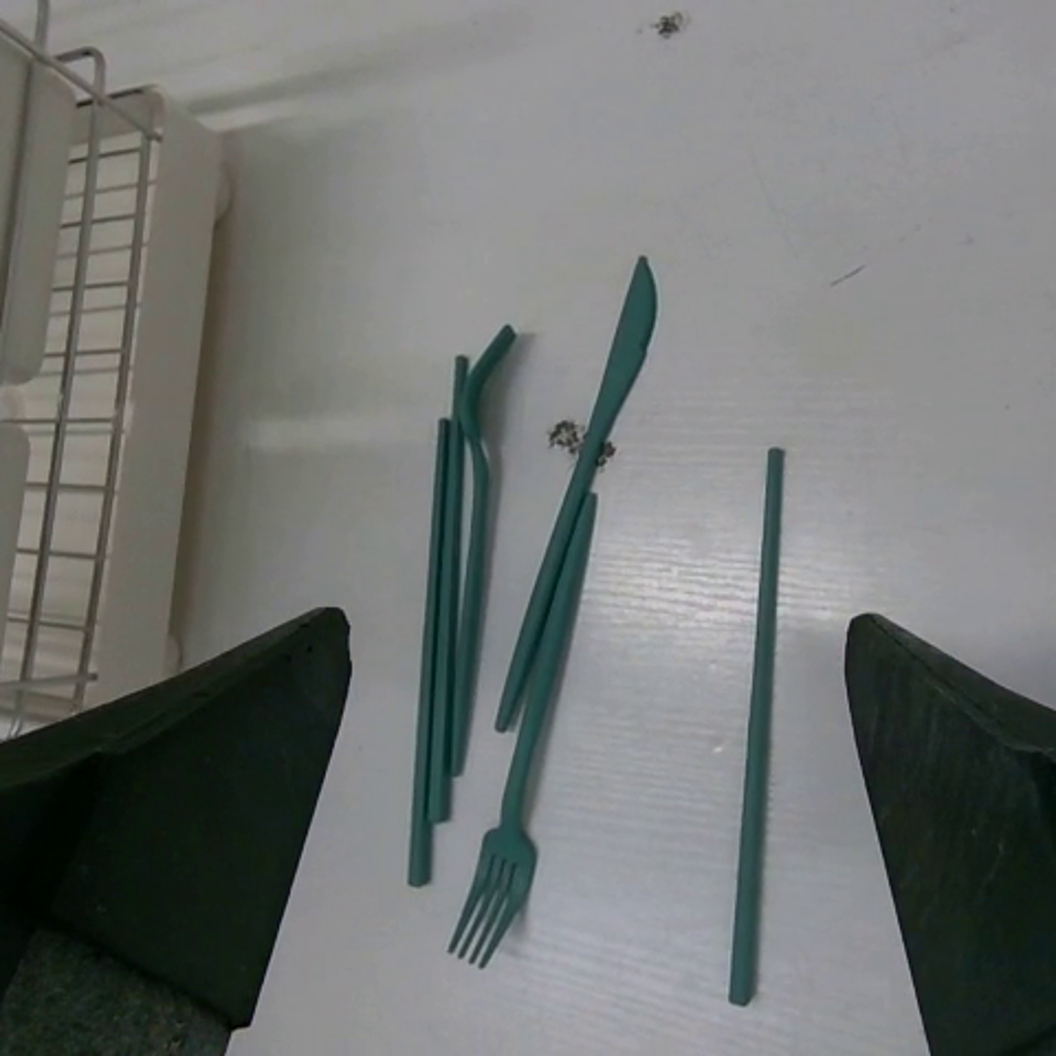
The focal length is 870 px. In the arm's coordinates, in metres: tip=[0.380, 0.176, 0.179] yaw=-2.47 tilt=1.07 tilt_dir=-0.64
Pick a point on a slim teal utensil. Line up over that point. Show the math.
Slim teal utensil: at (639, 313)
Going straight down, the gripper lands at: (809, 640)
Gap right in the picture ≈ -0.060 m
Gap up in the picture ≈ 0.123 m
Picture right, in the arm's axes = (cos(yaw), sin(yaw)) = (cos(-2.47), sin(-2.47)) = (-0.783, -0.622)
Picture up, in the arm's axes = (-sin(yaw), cos(yaw)) = (0.622, -0.783)
Move = gap right · picture right + gap up · picture up = -0.060 · (-0.783, -0.622) + 0.123 · (0.622, -0.783) = (0.123, -0.059) m
New position = tip + move = (0.380, 0.176) + (0.123, -0.059) = (0.503, 0.117) m
Distance to move = √(0.123² + (-0.059)²) = 0.136 m
Lined up before moving (within 0.02 m)? 0.136 ≥ 0.02, so no
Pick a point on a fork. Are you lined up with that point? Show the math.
Fork: at (502, 881)
Going straight down, the gripper lands at: (809, 640)
Gap right in the picture ≈ -0.119 m
Gap up in the picture ≈ -0.090 m
Picture right, in the arm's axes = (cos(yaw), sin(yaw)) = (cos(-2.47), sin(-2.47)) = (-0.783, -0.622)
Picture up, in the arm's axes = (-sin(yaw), cos(yaw)) = (0.622, -0.783)
Move = gap right · picture right + gap up · picture up = -0.119 · (-0.783, -0.622) + (-0.090) · (0.622, -0.783) = (0.037, 0.144) m
New position = tip + move = (0.380, 0.176) + (0.037, 0.144) = (0.417, 0.320) m
Distance to move = √(0.037² + 0.144²) = 0.149 m
Lined up (within 0.02 m)? 0.149 ≥ 0.02, so no
